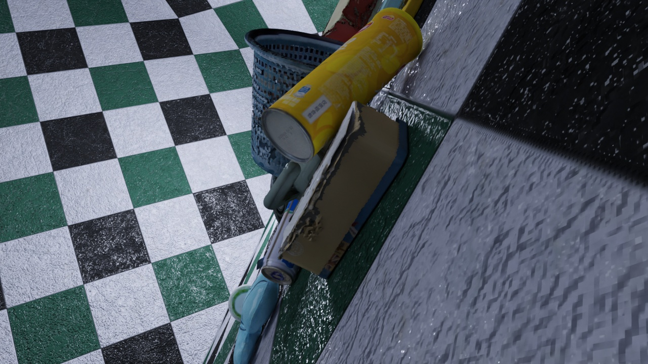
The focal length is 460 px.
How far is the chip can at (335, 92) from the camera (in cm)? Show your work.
Edges: (274, 146), (417, 23)
True span parallel to the image plane: about 21.0 cm
Span in pixels = sqrt((417 - 274)^2 + (146 - 23)^2) = 189 px
Distance from the camera = focal length * true span / span in pixels = 460 * 21.0 / 189 = 51.1 cm
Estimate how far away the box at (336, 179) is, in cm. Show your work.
Edges: (387, 116), (303, 269)
True span parallel to the image plane: about 17.2 cm
Span in pixels = sqrt((387 - 303)^2 + (269 - 116)^2) = 175 px
Distance from the camera = focal length * true span / span in pixels = 460 * 17.2 / 175 = 45.2 cm
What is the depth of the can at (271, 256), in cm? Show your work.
Edges: (298, 200), (269, 280)
True span parallel to the image plane: about 13.1 cm
Span in pixels = sqrt((298 - 269)^2 + (280 - 200)^2) = 85 px
Distance from the camera = focal length * true span / span in pixels = 460 * 13.1 / 85 = 70.9 cm
